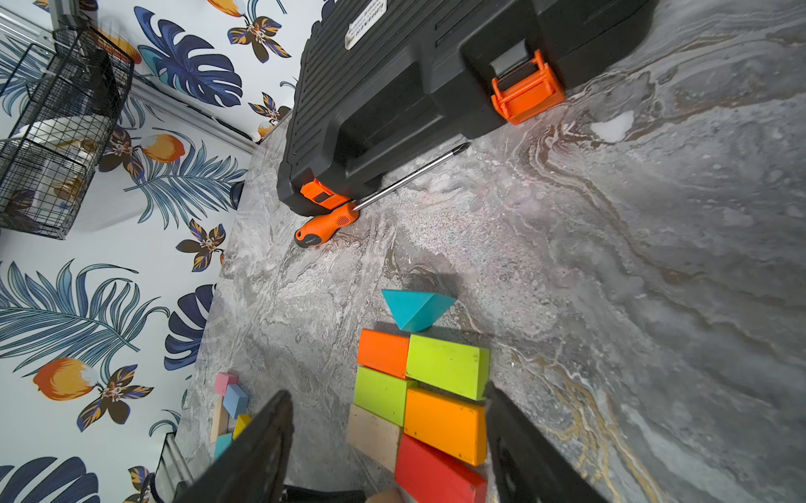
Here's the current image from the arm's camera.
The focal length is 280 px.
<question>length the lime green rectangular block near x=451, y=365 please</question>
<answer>about 0.062 m</answer>
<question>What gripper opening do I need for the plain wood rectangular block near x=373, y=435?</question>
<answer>about 0.032 m</answer>
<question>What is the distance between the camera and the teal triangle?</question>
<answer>about 0.209 m</answer>
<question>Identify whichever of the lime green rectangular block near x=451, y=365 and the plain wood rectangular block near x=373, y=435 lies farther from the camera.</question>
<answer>the plain wood rectangular block</answer>
